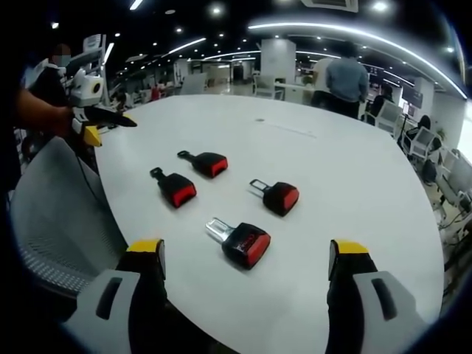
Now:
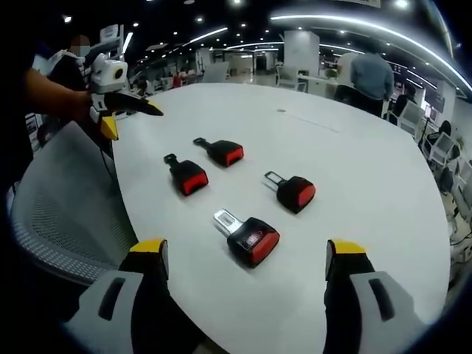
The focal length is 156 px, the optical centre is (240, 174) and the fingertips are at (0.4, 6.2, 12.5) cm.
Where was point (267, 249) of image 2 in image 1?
[260, 251]
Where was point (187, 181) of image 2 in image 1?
[176, 193]
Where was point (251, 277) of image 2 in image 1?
[247, 279]
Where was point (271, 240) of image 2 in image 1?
[263, 242]
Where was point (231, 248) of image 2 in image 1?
[225, 253]
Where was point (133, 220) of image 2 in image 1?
[124, 234]
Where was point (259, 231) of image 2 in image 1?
[251, 235]
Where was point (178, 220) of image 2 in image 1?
[171, 231]
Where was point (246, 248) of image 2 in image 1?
[241, 250]
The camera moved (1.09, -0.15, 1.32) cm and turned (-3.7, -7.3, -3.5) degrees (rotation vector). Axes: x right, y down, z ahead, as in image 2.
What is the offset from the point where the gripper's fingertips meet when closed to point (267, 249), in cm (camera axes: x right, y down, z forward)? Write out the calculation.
Same point in image 1: (260, 251)
Lens distortion: small
Without the rotation = (260, 251) rotated by (3.7, 7.3, 3.5) degrees = (275, 242)
Disparity in x = 275 - 267 = 8 px, too small to triangulate
Depth by eye ≈ 16.5 cm
Right of the camera ≈ 3.1 cm
Down from the camera ≈ 8.7 cm
From the fingertips = (right, down, depth) - fingertips = (3.1, 8.7, 16.5) - (0.4, 6.2, 12.5) = (2.7, 2.5, 4.0) cm
If I closed now, would that point be between the fingertips? no
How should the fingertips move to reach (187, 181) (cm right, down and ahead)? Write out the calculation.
Same point in image 1: (176, 193)
Lens distortion: too large to triangulate
Depth by eye ≈ 24.6 cm
Right of the camera ≈ -8.7 cm
Down from the camera ≈ 1.0 cm
From the fingertips = (right, down, depth) - fingertips = (-8.7, 1.0, 24.6) - (0.4, 6.2, 12.5) = (-9.1, -5.2, 12.1) cm
If I closed now, would that point be between the fingertips? no
